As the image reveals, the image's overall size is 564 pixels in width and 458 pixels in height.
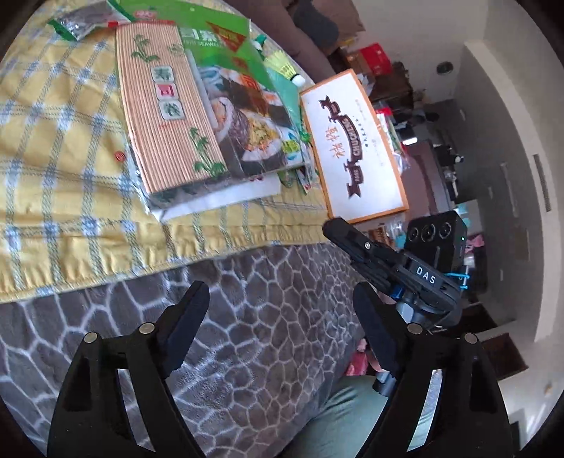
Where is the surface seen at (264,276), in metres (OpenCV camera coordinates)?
(-0.017, 0.052, 0.227)

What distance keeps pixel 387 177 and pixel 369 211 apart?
72mm

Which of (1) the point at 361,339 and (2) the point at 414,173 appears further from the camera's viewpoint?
(2) the point at 414,173

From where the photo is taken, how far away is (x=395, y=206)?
1.134 feet

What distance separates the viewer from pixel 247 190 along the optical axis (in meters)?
0.21

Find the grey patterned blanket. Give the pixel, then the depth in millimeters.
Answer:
(225, 317), 171 millimeters

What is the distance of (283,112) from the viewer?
26.2 centimetres

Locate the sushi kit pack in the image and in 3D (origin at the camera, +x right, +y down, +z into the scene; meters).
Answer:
(197,116), at (-0.073, -0.099, 0.167)

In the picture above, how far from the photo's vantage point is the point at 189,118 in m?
0.16

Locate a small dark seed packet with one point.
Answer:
(84, 25)

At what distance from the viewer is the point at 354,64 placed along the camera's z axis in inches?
65.93

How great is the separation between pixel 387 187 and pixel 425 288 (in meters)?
0.26

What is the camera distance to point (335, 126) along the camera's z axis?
0.41 meters

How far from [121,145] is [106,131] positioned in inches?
0.69

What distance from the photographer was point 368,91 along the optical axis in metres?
1.87

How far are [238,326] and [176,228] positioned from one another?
102mm

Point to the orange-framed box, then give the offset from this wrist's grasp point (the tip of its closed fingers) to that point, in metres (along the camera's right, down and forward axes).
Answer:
[352,148], offset (0.142, -0.189, 0.257)

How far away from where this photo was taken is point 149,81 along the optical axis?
13.0 centimetres

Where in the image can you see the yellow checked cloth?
(59, 148)

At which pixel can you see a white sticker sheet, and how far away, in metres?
(225,197), 0.192 metres

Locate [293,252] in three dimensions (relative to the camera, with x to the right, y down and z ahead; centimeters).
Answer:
(1.8, 3.3, 28.7)

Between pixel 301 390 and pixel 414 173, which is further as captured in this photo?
pixel 414 173

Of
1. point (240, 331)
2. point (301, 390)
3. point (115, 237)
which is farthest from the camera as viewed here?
point (301, 390)
